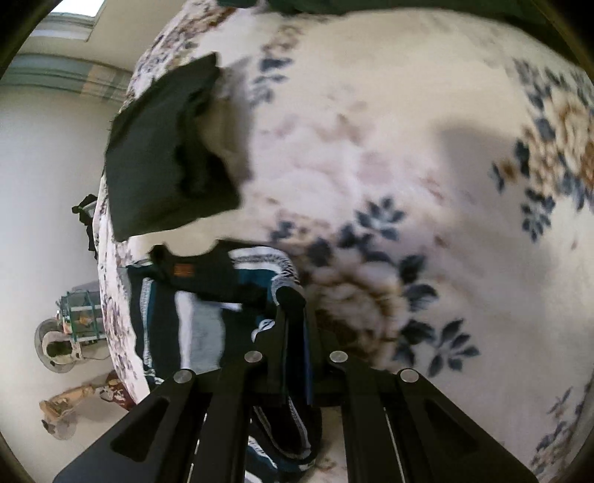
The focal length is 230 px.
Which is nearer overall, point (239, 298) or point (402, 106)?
point (402, 106)

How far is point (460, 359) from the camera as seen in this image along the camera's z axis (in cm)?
14.9

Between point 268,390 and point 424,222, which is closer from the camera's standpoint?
point 268,390

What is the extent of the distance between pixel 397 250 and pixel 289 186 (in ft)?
0.383

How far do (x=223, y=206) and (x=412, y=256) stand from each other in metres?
0.199

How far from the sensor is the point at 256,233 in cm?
24.6

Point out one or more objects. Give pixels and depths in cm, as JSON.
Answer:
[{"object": "folded dark garment", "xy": [163, 155], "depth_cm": 19.9}, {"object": "floral blanket", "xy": [408, 155], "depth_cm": 16.5}]

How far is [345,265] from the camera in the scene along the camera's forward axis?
200 millimetres

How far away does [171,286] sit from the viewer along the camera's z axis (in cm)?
30.1

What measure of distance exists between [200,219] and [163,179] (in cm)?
9.8

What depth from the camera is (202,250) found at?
294 millimetres

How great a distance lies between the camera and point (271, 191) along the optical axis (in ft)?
0.764

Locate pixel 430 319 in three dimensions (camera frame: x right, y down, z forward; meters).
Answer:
(0.105, 0.056, 0.164)

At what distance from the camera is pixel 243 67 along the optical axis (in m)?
0.248

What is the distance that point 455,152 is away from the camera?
0.144 m

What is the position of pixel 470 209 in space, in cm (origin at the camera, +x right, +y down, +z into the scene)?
(13.0, -3.2, 14.4)

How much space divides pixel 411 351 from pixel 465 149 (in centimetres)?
17.4

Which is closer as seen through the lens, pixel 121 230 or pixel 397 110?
pixel 397 110
